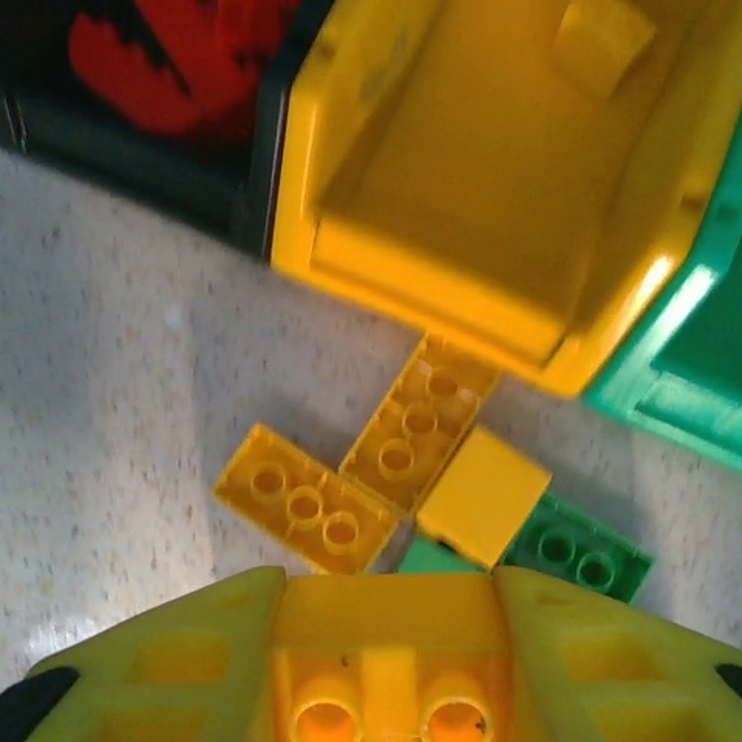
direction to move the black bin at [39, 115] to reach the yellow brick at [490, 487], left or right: right
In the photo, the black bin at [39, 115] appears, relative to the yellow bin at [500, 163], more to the left.
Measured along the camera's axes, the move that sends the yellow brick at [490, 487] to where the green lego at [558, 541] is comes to 1 in right, 1 in down and 0 in forward.
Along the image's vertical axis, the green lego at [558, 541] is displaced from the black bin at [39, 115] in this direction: down.
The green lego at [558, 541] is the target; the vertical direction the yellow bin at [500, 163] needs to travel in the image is down.
